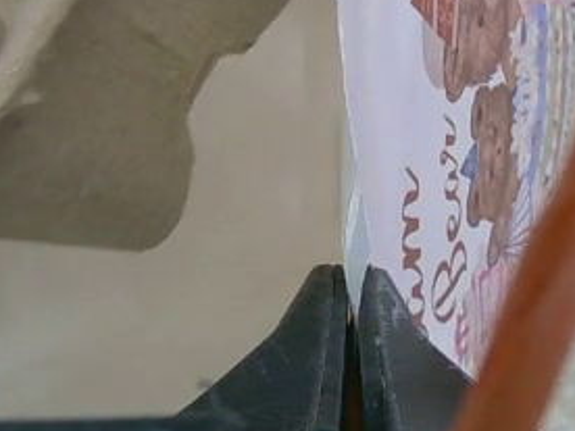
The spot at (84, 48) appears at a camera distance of 12 centimetres.
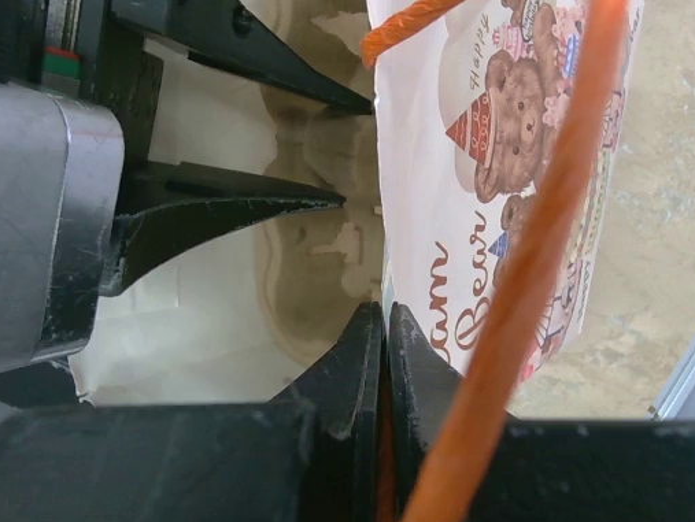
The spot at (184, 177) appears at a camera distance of 19 centimetres.
